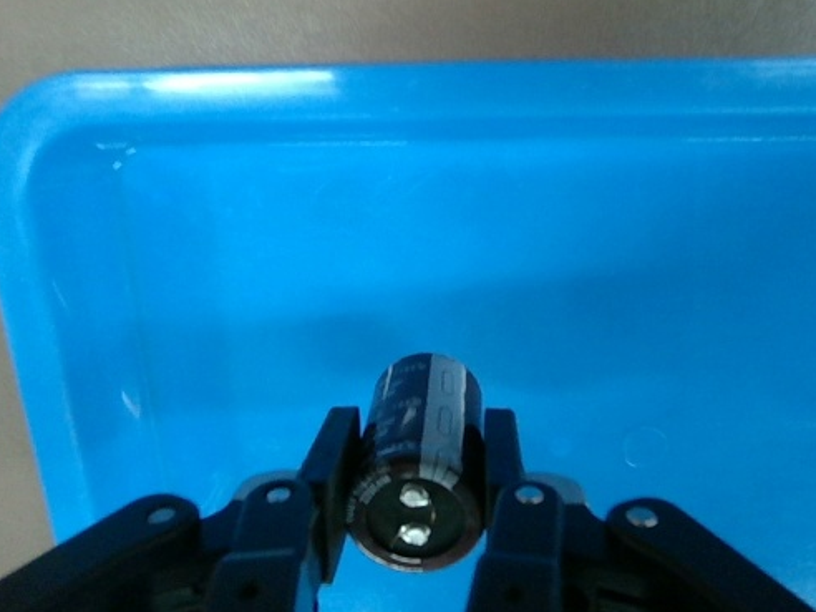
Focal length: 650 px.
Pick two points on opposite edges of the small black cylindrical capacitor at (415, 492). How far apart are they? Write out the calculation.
Actual size ≈ 5.1 cm
Endpoints: (411, 571), (424, 354)
Apparent size = √((424 − 411)² + (571 − 354)²) = 217 px
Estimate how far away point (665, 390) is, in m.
0.22
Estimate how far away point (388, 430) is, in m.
0.14
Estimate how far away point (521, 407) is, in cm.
22.0
